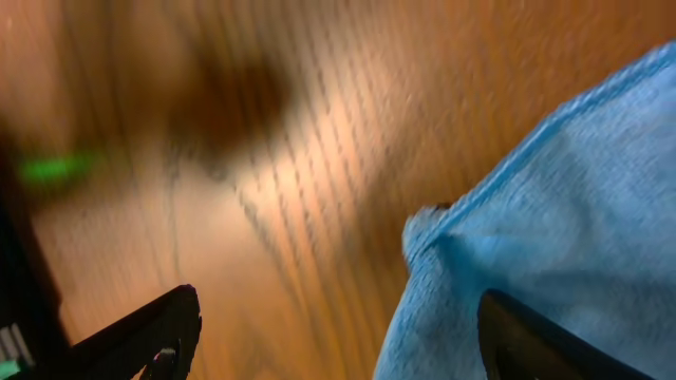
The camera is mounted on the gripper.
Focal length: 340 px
Vertical offset of the cloth near <557, 235> w.r.t. gripper axis, end-effector frame.
1.4 cm up
How far should the hand move laterally to line up with the cloth near <557, 235>?
6.9 cm to the right
Along the approach direction, how far is the cloth near <557, 235> past the fingertips?
1.9 cm
